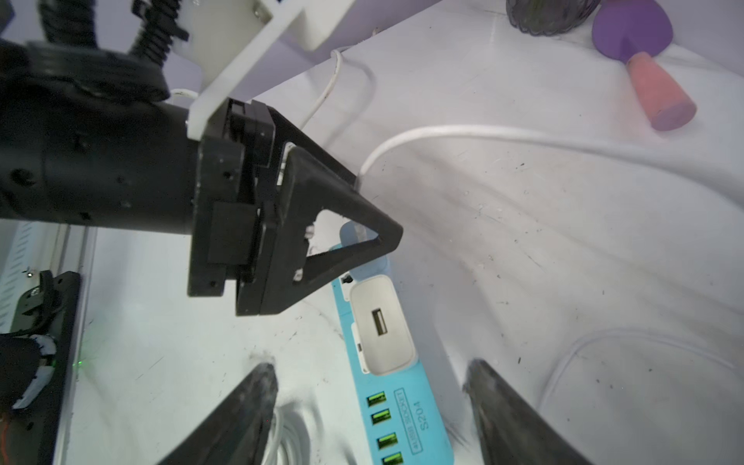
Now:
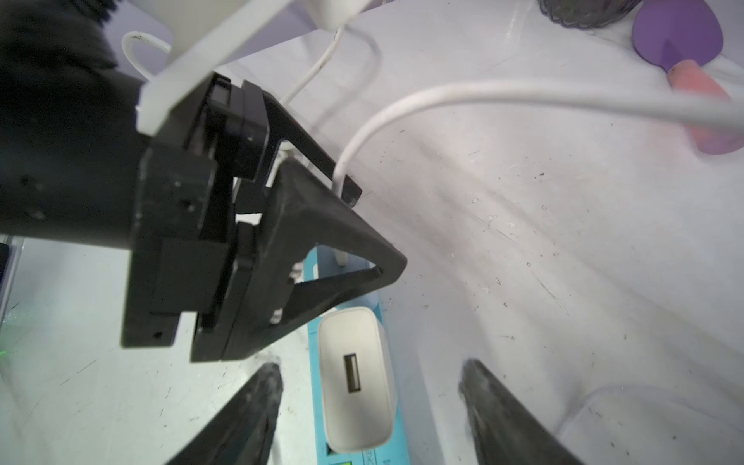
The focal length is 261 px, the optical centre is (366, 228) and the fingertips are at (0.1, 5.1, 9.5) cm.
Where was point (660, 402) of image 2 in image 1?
[636, 341]
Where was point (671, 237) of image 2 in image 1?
[637, 205]
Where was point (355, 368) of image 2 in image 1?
[381, 319]
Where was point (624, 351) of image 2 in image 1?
[603, 304]
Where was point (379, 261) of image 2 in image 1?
[379, 230]
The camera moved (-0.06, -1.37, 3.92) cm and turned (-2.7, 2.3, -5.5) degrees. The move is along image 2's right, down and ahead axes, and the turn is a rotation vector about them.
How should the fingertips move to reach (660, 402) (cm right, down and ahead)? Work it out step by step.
Match in image 1: (636, 341)
Lens distortion: small
Corrected for the turn = (636, 341) rotated by (2.7, -2.3, 5.5) degrees = (599, 346)
Shift in x = 599 - 660 = -61 px
Pixels from centre = 599 - 366 = 233 px
Depth = (focal length · move right - pixels from centre · move ahead) / shift = (261 · (-0.06) - 233 · 3.92) / (-61) = (-15.66 - 913.36) / (-61) = -929.02 / (-61) = 15.2 cm
Right of the camera ≈ 17.1 cm
Down from the camera ≈ 9.4 cm
Offset = (right, down, depth) - fingertips = (17.1, 9.4, 15.2) - (0.1, 5.1, 9.5) = (17.0, 4.3, 5.7) cm
Between the fingers? no
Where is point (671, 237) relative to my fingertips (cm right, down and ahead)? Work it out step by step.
Match in image 1: (637, 205)
Lens distortion: small
Corrected for the turn = (637, 205) rotated by (2.7, -2.3, 5.5) degrees = (618, 218)
Shift in x = 618 - 671 = -53 px
Pixels from centre = 618 - 366 = 252 px
Depth = (focal length · move right - pixels from centre · move ahead) / shift = (261 · (-0.06) - 252 · 3.92) / (-53) = (-15.66 - 987.84) / (-53) = -1003.5 / (-53) = 18.9 cm
Right of the camera = (x - centre x) · depth / focal length = (671 - 366) · 18.9 / 261 = 22.1 cm
Down from the camera = (y - centre y) · depth / focal length = (237 - 228) · 18.9 / 261 = 0.7 cm
Offset = (right, down, depth) - fingertips = (22.1, 0.7, 18.9) - (0.1, 5.1, 9.5) = (22.0, -4.4, 9.4) cm
Between the fingers? no
